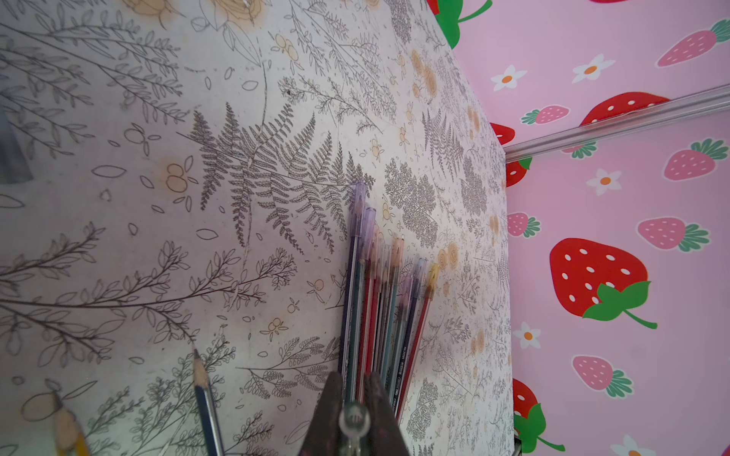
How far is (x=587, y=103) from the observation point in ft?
1.87

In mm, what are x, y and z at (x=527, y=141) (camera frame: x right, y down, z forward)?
(471, -243, 699)

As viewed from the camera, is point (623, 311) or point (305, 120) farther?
point (623, 311)

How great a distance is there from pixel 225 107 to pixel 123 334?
11.8 centimetres

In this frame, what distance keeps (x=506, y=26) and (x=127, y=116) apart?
55.1 cm

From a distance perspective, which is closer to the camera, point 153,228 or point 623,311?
point 153,228

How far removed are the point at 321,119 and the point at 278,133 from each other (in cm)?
4.4

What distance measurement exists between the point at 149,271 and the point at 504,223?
0.70 metres

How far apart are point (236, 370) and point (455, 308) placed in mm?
316

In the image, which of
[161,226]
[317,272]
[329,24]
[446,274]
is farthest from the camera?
[446,274]

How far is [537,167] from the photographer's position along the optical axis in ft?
2.30

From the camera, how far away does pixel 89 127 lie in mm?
106

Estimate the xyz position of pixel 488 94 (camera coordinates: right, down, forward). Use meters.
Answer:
(0.293, -0.295, 0.564)

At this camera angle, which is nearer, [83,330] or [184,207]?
[83,330]

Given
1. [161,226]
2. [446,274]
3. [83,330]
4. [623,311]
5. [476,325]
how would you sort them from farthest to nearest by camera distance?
[623,311], [476,325], [446,274], [161,226], [83,330]

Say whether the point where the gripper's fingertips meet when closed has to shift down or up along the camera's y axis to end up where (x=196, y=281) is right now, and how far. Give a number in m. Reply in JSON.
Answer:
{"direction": "up", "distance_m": 0.029}

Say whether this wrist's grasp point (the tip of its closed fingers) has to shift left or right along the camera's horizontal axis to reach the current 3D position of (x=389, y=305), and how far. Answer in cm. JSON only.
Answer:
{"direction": "right", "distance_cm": 3.1}

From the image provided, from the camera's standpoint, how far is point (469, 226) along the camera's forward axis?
0.44m

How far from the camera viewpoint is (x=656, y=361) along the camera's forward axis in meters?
0.50

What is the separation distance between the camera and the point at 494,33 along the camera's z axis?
0.44 meters

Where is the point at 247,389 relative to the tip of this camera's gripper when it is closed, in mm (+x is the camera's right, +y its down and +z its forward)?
(-62, 30, 49)

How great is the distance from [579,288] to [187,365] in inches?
30.24

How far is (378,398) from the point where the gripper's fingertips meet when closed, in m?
0.02

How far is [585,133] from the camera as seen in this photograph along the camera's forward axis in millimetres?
627

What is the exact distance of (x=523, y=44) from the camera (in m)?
0.46

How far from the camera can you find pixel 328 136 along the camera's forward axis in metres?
0.21

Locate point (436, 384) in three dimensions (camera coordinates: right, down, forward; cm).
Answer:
(9.8, 17.0, 31.3)
